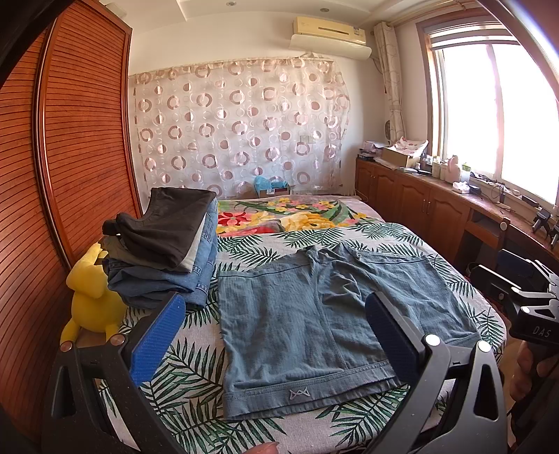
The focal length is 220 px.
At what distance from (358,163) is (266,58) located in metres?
1.401

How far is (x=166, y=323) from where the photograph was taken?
8.5 cm

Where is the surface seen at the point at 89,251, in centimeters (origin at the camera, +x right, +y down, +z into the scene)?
(-54.2, 5.0, 46.1)

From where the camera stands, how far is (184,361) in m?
0.218

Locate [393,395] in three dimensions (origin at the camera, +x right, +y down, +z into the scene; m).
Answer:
(0.133, 0.180, 0.164)

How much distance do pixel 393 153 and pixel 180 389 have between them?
6.660ft

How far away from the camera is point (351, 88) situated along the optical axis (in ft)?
5.605

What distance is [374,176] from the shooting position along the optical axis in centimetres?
183.0

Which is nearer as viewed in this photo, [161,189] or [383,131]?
[161,189]

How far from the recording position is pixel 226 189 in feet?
6.569

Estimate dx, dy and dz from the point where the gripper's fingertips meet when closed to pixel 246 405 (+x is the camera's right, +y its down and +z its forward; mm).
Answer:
(-28, 134, 34)

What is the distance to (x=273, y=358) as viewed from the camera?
0.724 feet

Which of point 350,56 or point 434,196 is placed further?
point 350,56

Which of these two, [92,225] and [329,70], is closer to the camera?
[92,225]

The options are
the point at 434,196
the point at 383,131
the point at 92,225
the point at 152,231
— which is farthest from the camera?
the point at 383,131

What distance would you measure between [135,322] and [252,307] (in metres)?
0.190

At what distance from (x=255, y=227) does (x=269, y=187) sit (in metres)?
0.932

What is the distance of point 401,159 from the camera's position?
1.515 meters

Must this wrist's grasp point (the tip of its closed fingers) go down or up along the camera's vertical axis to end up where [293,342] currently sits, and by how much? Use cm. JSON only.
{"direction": "down", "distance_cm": 9.8}

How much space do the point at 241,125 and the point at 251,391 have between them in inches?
78.46

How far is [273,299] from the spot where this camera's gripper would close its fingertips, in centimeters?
19.1

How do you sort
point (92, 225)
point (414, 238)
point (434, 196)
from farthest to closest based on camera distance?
1. point (434, 196)
2. point (92, 225)
3. point (414, 238)

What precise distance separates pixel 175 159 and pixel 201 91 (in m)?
0.689

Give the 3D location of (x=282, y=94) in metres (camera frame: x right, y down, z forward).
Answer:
(0.076, -1.295, 1.694)

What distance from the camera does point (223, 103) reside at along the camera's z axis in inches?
65.19

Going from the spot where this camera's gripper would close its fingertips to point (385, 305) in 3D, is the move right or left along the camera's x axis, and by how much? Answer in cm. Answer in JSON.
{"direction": "right", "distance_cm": 5.0}

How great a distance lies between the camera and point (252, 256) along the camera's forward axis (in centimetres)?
42.7
